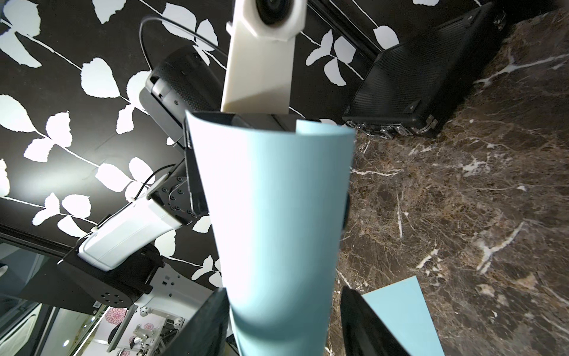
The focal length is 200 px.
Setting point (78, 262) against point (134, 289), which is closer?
point (78, 262)

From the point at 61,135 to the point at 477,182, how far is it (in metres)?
0.962

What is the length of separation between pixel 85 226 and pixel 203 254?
379mm

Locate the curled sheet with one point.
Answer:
(277, 215)

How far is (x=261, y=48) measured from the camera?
0.117 meters

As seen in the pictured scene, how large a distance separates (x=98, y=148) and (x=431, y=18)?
92.8 centimetres

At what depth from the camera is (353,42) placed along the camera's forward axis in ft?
2.054

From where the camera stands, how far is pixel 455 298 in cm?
24.8

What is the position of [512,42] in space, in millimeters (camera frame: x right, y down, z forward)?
(376, -214, 325)

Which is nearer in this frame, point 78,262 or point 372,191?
point 78,262

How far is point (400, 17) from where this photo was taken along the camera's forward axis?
48.9cm

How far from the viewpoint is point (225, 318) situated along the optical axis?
0.090 m

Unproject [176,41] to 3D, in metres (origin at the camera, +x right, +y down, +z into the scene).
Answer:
(-0.295, -0.369, 0.558)

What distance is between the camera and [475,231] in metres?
0.259

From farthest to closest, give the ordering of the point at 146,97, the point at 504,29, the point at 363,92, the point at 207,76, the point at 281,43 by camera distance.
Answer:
the point at 363,92 → the point at 504,29 → the point at 207,76 → the point at 146,97 → the point at 281,43

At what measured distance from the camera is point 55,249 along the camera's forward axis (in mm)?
632

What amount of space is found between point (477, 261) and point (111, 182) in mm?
869

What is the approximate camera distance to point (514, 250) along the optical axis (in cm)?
22.2
